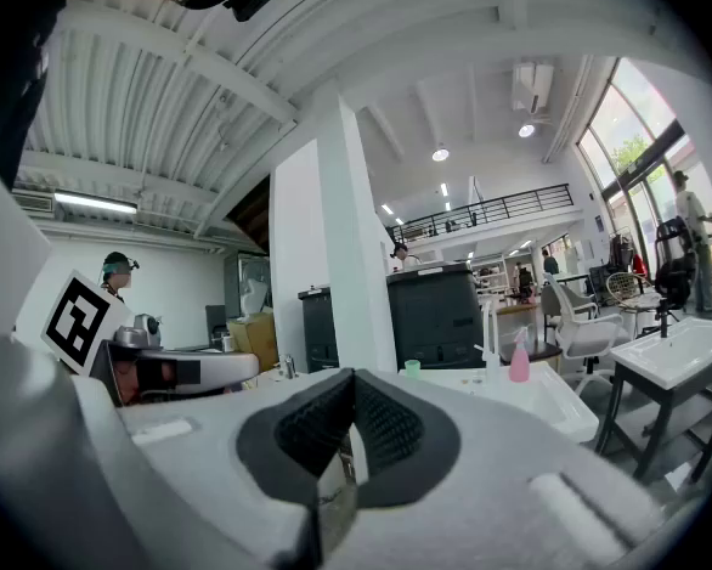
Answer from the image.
Figure out whether pixel (x=345, y=261) or pixel (x=322, y=379) is nearer the camera. Pixel (x=322, y=379).
How far is pixel (x=345, y=261) away from pixel (x=322, y=379)? 793 millimetres.
Where along the depth axis is pixel (x=509, y=186), counting from the camera? 4516 millimetres.
Which is closer to where the photo was taken from, pixel (x=446, y=322) or pixel (x=267, y=128)? Pixel (x=446, y=322).
